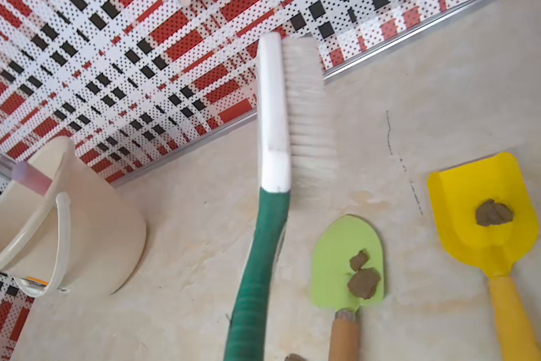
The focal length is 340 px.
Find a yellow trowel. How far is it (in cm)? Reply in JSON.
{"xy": [490, 247], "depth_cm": 28.1}
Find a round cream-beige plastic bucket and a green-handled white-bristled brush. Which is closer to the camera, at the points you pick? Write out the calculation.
Round cream-beige plastic bucket: pixel (64, 239), depth ~ 44.4 cm
Green-handled white-bristled brush: pixel (299, 155), depth ~ 12.6 cm
Comparison: 12.6 < 44.4
Closer: green-handled white-bristled brush
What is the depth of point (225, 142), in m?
0.599
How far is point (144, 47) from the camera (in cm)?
56.5
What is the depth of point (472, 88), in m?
0.368
